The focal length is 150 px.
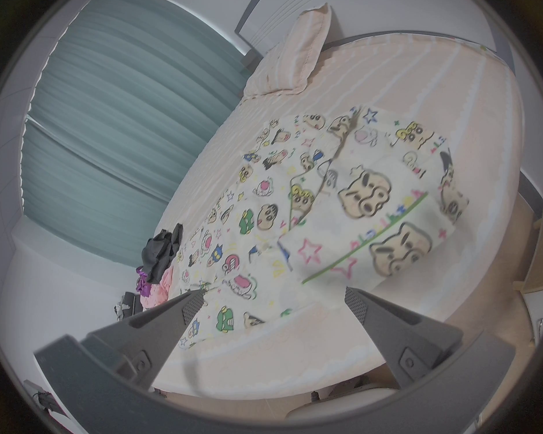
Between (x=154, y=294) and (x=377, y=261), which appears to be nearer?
(x=377, y=261)

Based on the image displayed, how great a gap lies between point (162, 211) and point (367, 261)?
2100mm

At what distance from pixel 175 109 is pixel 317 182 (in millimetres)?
1613

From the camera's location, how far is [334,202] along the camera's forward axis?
14.0 centimetres

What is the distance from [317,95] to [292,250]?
0.404 meters

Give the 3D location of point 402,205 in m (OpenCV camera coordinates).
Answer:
(0.114, -0.010, 0.104)

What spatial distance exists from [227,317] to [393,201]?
0.270 m

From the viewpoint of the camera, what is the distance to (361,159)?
177 millimetres

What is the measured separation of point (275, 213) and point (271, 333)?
17.3cm

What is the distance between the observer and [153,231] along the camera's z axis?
172.4 cm

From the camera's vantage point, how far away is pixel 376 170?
128 millimetres

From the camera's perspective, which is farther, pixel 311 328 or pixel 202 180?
pixel 202 180

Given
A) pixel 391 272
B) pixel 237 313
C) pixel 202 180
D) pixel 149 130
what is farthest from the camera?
pixel 149 130

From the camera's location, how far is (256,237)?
0.244m

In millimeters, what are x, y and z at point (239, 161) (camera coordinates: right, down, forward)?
(-96, -167, 433)

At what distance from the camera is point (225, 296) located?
22.6cm

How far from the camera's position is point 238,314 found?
19.5 cm

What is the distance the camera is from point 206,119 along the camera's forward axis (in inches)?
48.93

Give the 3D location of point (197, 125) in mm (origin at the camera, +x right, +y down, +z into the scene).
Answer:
(-731, -908, 1243)

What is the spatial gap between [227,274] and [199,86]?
163.6cm

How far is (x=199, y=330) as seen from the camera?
0.239 meters

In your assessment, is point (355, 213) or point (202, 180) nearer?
point (355, 213)

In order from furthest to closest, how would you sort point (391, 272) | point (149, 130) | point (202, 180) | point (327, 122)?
1. point (149, 130)
2. point (202, 180)
3. point (327, 122)
4. point (391, 272)
